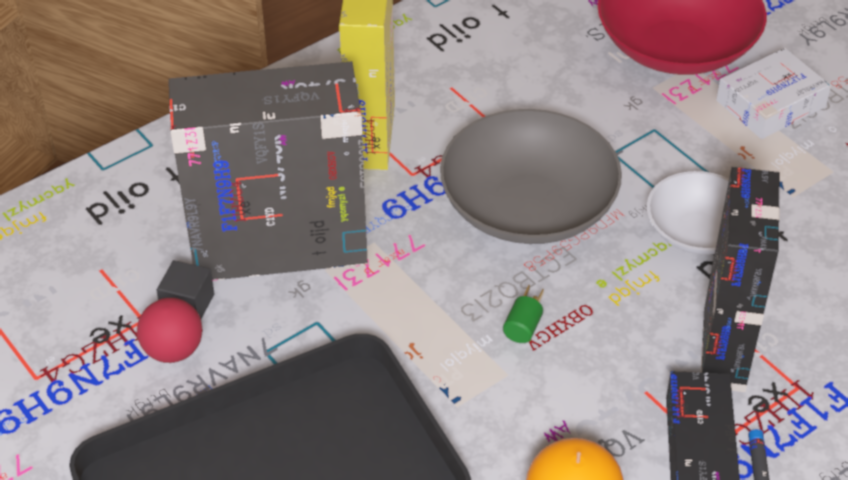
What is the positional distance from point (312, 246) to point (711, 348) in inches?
14.06

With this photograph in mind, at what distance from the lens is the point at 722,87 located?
61.25 inches

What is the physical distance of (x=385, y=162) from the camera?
150.3cm

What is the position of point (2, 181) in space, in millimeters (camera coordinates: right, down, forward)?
(-679, -94, 2576)

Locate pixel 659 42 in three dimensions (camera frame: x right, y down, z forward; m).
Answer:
(0.240, -0.201, 1.628)

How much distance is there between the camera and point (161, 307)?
52.18 inches

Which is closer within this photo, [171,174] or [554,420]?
[554,420]

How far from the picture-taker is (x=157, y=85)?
2.356 m

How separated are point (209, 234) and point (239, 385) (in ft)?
0.473

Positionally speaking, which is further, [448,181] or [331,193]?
[448,181]

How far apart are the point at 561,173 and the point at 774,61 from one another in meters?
0.252

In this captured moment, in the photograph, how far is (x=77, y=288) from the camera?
1.412m

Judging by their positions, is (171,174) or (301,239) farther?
(171,174)

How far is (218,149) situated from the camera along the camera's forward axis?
1.302 m

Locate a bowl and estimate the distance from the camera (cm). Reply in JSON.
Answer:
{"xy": [530, 175], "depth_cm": 150.0}

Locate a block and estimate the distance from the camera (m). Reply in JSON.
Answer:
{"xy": [188, 285], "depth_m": 1.367}

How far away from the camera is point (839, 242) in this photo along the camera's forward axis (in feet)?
4.744

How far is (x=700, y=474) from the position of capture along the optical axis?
1232 mm

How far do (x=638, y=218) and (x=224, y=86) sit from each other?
406mm
